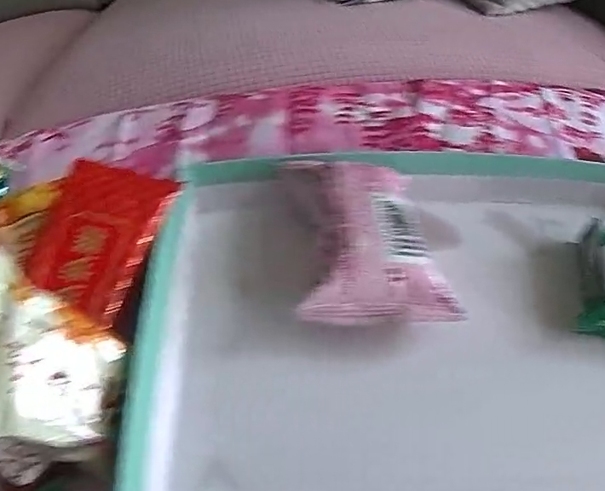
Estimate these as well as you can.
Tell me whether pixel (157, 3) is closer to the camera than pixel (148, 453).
no

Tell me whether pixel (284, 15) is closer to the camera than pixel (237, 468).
no

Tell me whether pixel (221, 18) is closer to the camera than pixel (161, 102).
no

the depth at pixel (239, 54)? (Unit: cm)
47.3 cm

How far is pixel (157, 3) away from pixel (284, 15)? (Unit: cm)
24.4 cm

